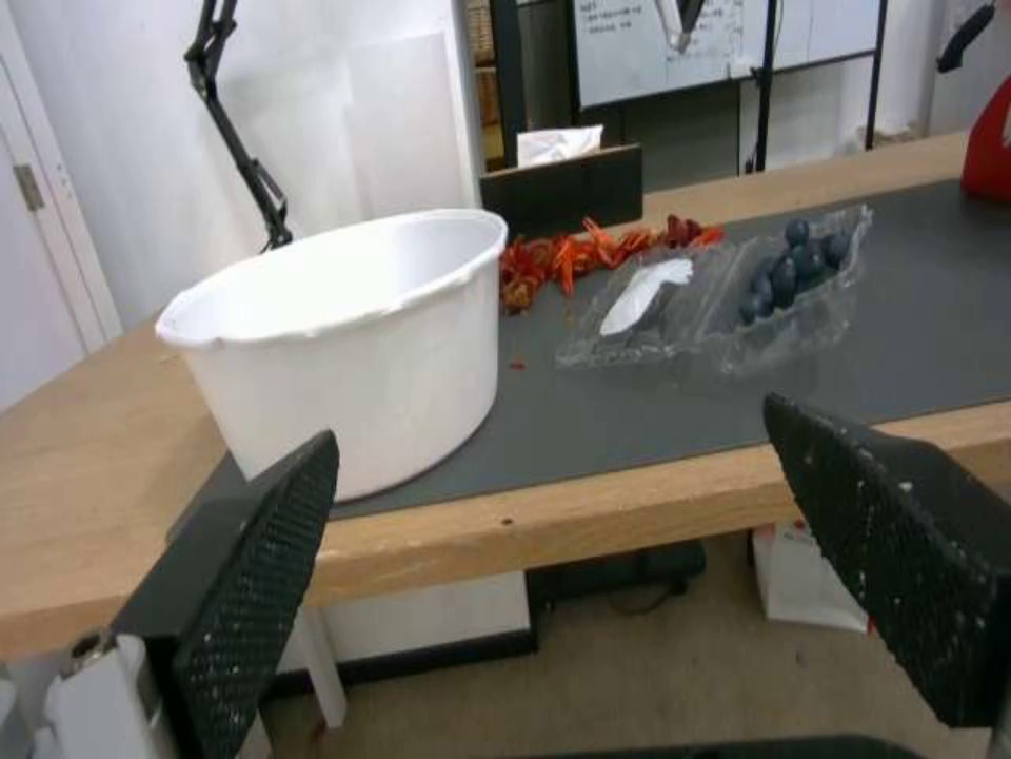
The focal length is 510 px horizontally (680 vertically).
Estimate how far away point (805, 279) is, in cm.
40.8
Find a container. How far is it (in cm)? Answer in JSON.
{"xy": [356, 330], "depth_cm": 25.9}
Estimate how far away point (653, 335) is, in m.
0.389
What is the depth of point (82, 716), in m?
0.057
